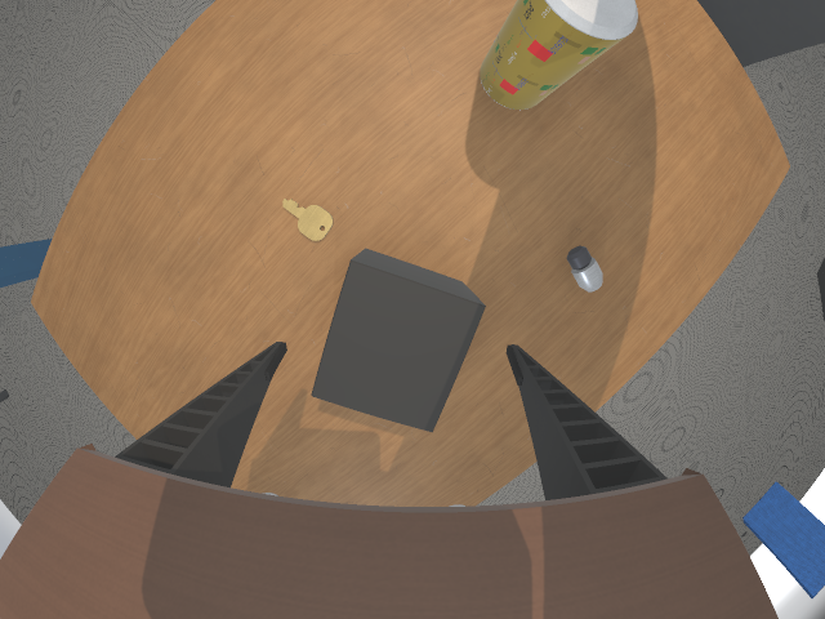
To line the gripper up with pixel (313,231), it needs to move 0.067 meters left.
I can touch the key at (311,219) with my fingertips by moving 0.069 meters left, 0.026 meters up and 0.128 meters forward.
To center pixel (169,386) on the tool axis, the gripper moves 0.224 meters left and 0.111 meters down.
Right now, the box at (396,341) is 0.048 meters from the gripper tips.
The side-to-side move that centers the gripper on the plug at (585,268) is 0.134 meters right.
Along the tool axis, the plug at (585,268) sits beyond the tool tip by 0.116 meters.
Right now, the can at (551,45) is 0.161 meters from the gripper tips.
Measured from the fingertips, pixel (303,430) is 0.196 meters away.
